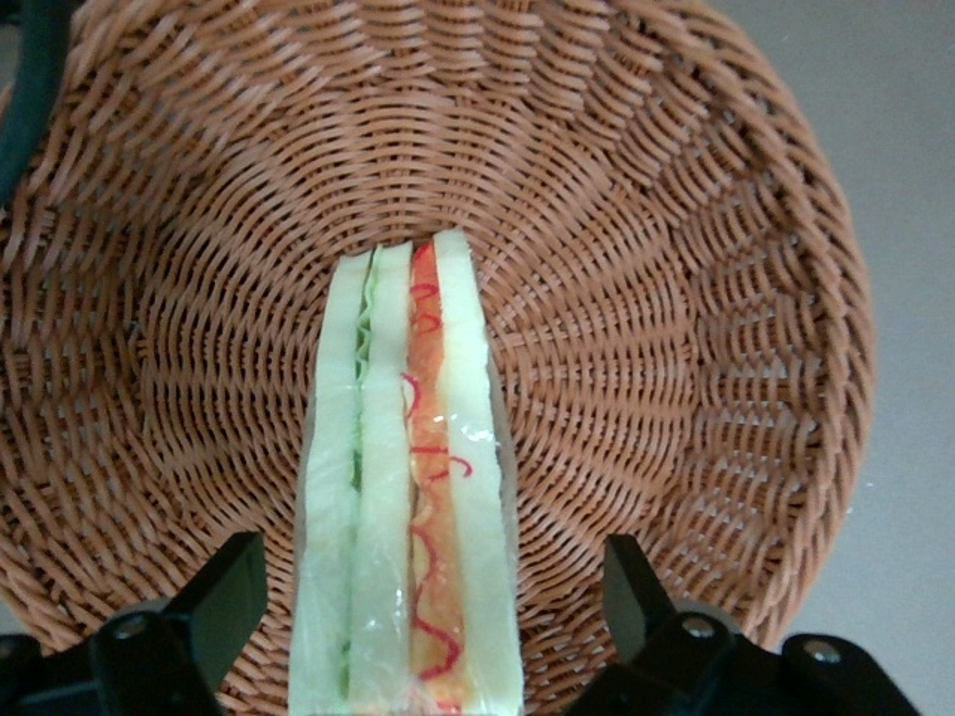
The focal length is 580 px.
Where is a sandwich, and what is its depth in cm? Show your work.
Location: (406, 491)
Endpoints: (302, 472), (512, 472)
Size in the image = 512 - 302 = 210 px
Real size: about 5.5 cm
Distance from the camera = focal length * real size / size in the image = 580 * 5.5 / 210 = 15.2 cm
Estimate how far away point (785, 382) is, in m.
0.192
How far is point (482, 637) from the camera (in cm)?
12.4
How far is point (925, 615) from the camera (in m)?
0.255
